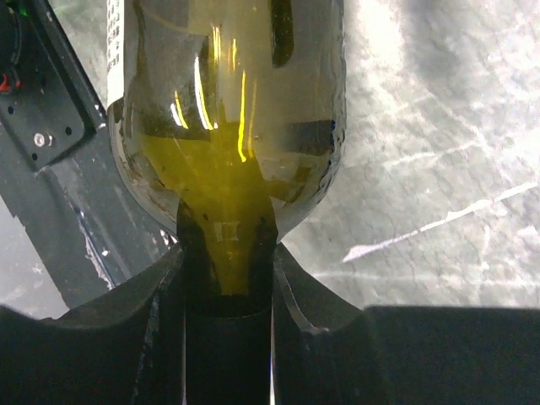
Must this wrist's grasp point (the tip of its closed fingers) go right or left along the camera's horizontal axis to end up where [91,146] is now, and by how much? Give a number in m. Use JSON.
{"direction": "left", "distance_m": 0.117}

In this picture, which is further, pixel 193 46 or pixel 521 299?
pixel 521 299

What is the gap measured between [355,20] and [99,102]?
0.591 feet

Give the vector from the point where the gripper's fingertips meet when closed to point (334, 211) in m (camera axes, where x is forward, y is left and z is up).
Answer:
(0.079, -0.055, 0.013)

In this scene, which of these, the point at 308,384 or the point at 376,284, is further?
the point at 376,284

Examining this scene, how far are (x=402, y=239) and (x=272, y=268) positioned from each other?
0.131 meters

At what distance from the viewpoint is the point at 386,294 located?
229 mm

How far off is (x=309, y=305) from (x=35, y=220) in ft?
0.946

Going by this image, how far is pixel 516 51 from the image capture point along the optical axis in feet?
0.622

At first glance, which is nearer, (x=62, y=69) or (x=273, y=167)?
(x=273, y=167)

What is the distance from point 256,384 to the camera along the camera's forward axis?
4.18 inches

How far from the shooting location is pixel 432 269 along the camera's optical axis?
22.0 cm

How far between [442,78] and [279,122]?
0.148 m

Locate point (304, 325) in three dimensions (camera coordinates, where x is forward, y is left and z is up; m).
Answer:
(0.065, -0.006, -0.022)

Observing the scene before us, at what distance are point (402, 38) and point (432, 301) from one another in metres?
0.151

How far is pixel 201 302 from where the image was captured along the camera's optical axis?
0.105 m

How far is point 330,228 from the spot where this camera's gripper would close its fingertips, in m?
0.097

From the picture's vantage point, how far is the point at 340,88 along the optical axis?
107 millimetres

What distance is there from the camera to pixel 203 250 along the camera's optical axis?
0.103 metres

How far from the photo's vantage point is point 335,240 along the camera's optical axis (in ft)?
0.758

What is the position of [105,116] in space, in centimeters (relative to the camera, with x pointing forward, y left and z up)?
(25.7, 11.9, 6.2)

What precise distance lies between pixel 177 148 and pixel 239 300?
0.149 ft

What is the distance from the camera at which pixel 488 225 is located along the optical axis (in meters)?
0.208

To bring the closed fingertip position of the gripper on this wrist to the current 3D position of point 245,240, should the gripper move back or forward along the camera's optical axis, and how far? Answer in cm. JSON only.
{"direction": "back", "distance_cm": 4.6}

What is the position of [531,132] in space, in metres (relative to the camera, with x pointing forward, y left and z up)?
(0.195, -0.133, 0.036)

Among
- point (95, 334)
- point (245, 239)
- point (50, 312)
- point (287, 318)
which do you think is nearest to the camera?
point (95, 334)

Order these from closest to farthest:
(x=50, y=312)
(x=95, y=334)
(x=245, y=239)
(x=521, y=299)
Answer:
1. (x=95, y=334)
2. (x=245, y=239)
3. (x=521, y=299)
4. (x=50, y=312)
